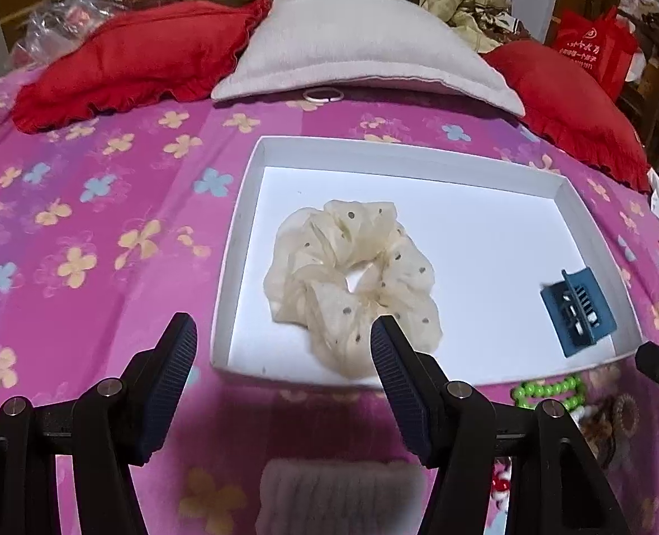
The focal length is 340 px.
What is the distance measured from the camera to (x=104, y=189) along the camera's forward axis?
0.271 m

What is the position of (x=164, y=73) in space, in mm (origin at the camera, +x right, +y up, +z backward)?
(-209, 252, -359)

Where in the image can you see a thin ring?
[322, 95]

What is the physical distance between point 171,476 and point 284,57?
42.5 cm

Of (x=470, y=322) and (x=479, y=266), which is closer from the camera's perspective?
(x=470, y=322)

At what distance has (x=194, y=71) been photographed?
372 mm

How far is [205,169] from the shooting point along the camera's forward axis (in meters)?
0.296

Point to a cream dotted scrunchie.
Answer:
(351, 277)

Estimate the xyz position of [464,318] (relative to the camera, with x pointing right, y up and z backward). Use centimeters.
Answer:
(9.8, -3.8, -23.6)

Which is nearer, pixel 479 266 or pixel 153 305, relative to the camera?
pixel 153 305

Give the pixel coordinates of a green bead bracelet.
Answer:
(546, 390)

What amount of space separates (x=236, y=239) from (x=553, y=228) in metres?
0.313

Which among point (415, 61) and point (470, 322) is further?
point (415, 61)

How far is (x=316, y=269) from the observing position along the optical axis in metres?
0.197

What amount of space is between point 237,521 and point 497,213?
1.069 ft

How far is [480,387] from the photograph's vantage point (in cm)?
20.6

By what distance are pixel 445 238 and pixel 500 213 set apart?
8.2 cm

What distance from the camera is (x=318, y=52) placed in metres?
0.356

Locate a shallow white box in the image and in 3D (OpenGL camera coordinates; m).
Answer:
(242,232), at (-0.061, 0.025, -0.239)

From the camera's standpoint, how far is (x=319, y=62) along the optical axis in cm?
36.2

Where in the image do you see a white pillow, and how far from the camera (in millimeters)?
[359,41], 357 millimeters

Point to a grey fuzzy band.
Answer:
(336, 499)

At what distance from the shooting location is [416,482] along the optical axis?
0.139 meters
